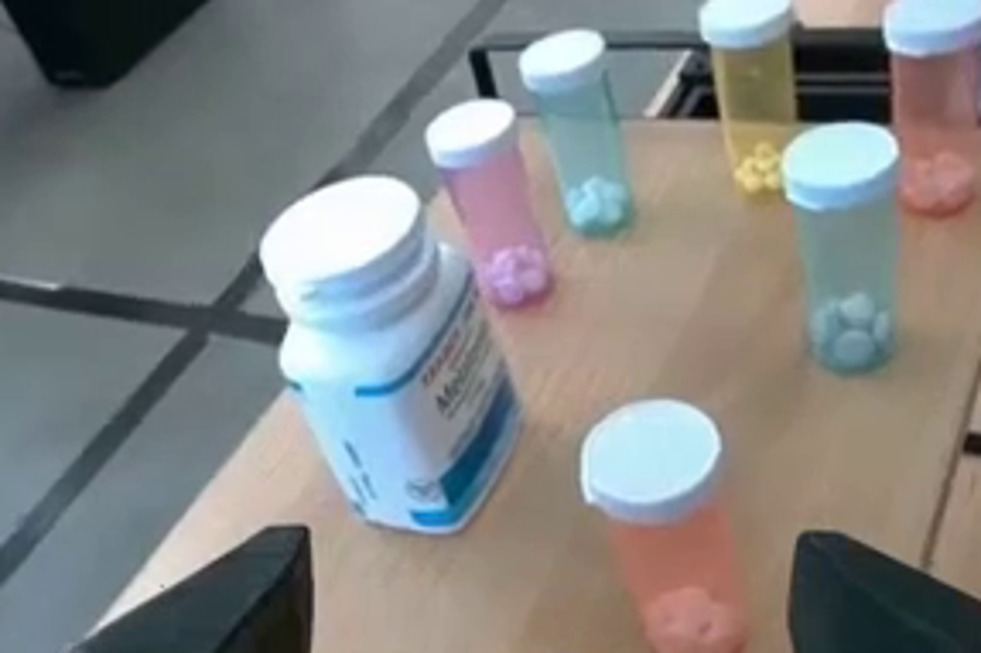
If the frame were rotated by one half-turn, where would the pink bottle near (938, 11) sit relative to the pink vial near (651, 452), left or right?
Left

Moving a pointer leftward across the image, is the white bottle near (391, 353) reached after the pink vial?
Yes

In a horizontally mirrored copy of this shot, the pink bottle near (938, 11) sits on which side of the white bottle near (391, 353), right or left?
Left

